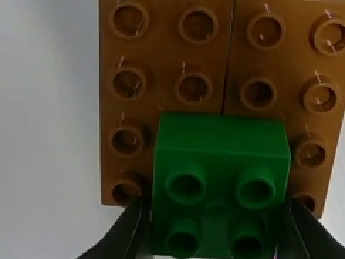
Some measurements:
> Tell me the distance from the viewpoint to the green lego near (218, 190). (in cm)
The green lego near (218, 190) lies at roughly 13.1cm from the camera.
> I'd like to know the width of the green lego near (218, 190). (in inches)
The span of the green lego near (218, 190) from edge to edge is 1.2in.
